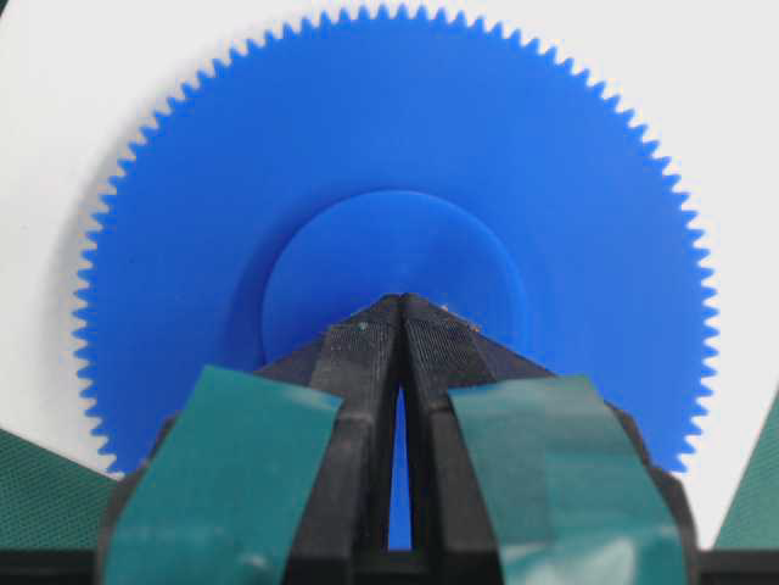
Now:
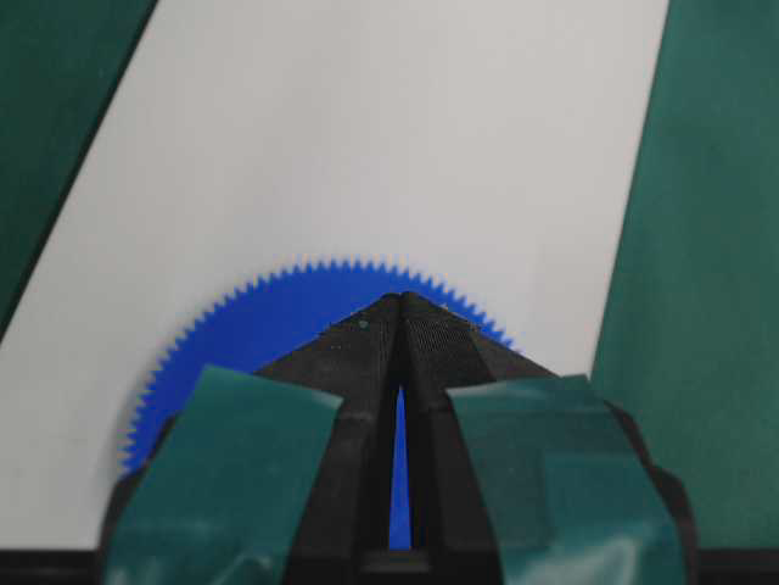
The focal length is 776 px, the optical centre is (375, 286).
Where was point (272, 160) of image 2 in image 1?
out of view
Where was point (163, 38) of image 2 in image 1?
out of view
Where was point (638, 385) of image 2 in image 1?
out of view
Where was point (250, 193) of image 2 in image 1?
out of view
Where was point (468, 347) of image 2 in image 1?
on the gripper
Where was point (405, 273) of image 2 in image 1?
[599, 86]
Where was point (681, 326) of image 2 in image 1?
out of view
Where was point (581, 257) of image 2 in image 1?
out of view
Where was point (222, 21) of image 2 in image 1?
out of view
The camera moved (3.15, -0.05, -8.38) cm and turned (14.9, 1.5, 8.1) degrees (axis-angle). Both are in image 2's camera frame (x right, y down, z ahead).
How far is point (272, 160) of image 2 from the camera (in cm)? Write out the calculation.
Match in image 1: out of view, so can't triangulate
Estimated depth ≈ 27.9 cm
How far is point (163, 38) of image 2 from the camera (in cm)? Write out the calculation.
Match in image 1: out of view, so can't triangulate
Estimated depth ≈ 29.6 cm
